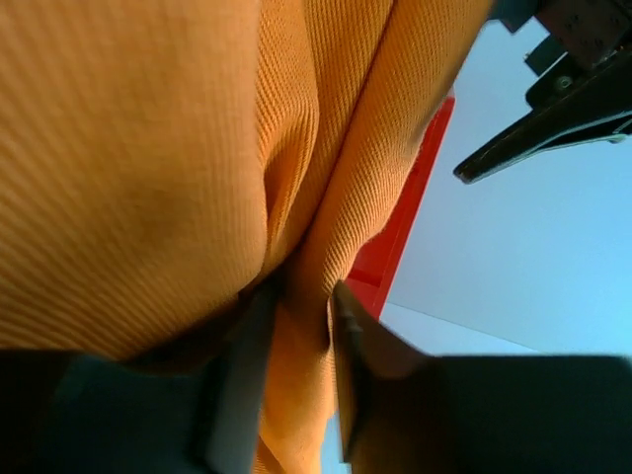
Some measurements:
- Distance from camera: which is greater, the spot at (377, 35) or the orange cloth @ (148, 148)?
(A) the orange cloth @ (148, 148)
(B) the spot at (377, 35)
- (B)
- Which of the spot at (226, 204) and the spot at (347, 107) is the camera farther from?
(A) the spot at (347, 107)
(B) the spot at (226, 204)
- (A)
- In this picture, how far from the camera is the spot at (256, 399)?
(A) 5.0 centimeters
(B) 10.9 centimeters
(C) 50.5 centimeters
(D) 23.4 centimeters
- (B)
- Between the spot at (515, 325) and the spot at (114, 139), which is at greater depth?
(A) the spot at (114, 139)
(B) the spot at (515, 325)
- (B)
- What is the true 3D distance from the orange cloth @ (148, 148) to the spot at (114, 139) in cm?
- 0.6 centimeters
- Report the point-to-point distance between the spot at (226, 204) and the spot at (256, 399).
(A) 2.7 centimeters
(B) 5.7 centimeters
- (B)
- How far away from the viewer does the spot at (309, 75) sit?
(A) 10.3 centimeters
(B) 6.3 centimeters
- (A)
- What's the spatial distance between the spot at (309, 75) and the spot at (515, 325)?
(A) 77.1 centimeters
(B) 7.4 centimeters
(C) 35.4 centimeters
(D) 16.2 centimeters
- (A)
